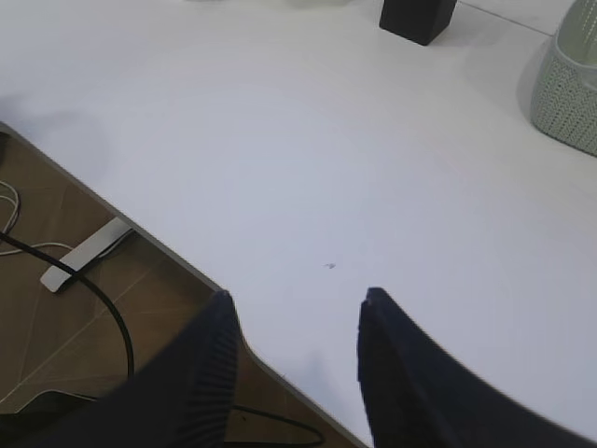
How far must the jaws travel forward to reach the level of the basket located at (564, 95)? About 0.356 m, forward only.
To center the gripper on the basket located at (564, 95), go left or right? Right, I think.
